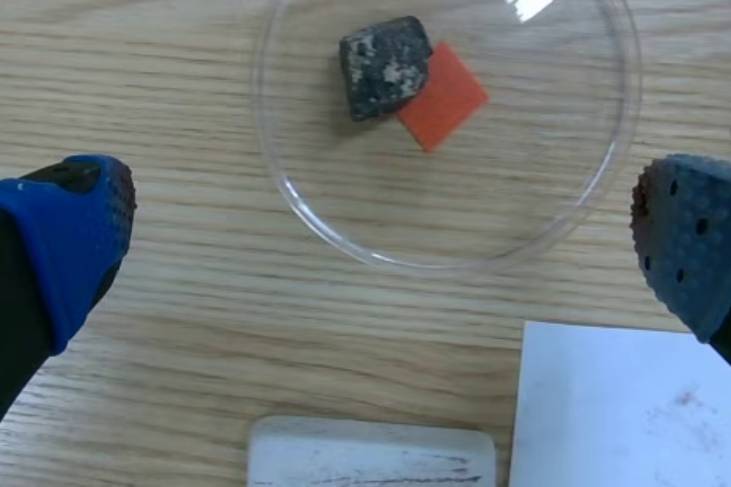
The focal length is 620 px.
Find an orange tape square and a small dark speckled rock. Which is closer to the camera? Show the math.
Orange tape square: pixel (440, 96), depth: about 15.6 cm
Small dark speckled rock: pixel (384, 65), depth: about 13.5 cm
Comparison: 13.5 < 15.6
Answer: small dark speckled rock
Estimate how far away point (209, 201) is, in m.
0.165
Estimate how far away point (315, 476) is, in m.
0.155
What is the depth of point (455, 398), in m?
0.163
